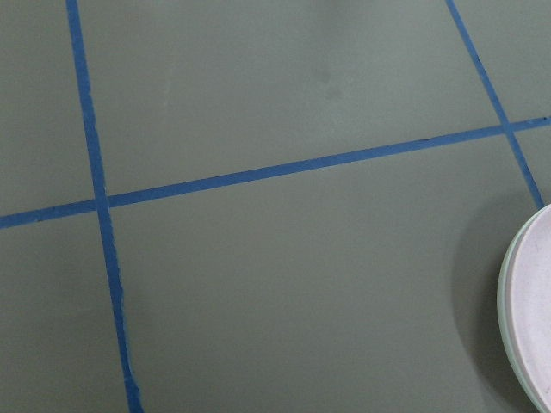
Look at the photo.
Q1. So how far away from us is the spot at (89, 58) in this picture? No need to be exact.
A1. 0.36 m

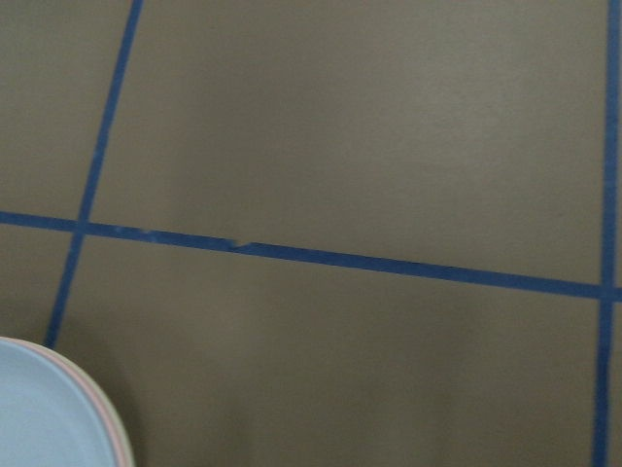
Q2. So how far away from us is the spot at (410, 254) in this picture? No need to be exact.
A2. 0.33 m

